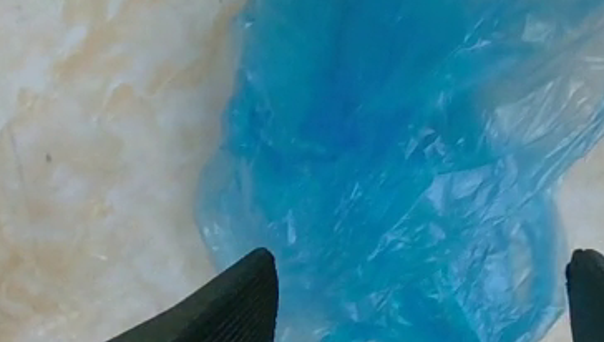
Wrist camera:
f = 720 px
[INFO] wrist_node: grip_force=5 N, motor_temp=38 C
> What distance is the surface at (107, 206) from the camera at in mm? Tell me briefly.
Close to 299 millimeters.
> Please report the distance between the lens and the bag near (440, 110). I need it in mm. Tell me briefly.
Looks like 214 millimeters.
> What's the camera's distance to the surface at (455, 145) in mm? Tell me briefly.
That's 217 millimeters.
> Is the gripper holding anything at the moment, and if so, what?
The gripper's jaws are wide apart and don't appear to be holding anything.
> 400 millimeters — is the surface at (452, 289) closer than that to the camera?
Yes.
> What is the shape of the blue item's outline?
Irregular and crumpled
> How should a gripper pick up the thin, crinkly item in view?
Pinch a raised fold gently and lift slowly so the thin plastic doesn't tear.
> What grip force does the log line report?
The log line reports a grip force of 5 N.
